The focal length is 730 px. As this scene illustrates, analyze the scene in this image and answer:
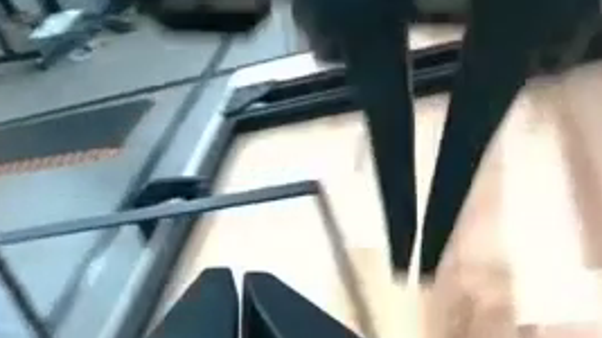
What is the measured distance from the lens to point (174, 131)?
9.732 ft

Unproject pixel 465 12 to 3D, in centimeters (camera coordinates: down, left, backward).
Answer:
(-4.1, -4.2, -20.1)

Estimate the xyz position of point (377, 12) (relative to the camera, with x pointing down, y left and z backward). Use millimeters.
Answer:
(-40, -19, -196)

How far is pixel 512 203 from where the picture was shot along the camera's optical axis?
583 mm

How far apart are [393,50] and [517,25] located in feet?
0.098

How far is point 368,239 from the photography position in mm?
594

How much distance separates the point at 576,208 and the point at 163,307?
31.8 centimetres

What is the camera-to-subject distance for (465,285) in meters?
0.524

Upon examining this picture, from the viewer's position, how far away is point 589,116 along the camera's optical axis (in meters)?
0.652

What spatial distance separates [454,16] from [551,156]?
0.443 meters

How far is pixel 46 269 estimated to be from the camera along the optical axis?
7.843ft

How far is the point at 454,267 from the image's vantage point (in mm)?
542

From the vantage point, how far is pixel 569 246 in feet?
1.727

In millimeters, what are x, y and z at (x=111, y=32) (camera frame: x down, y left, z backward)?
(-869, 1208, -4523)

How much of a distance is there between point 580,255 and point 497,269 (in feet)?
0.170

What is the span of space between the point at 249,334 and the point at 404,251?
12.0cm

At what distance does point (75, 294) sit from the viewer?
2219 mm
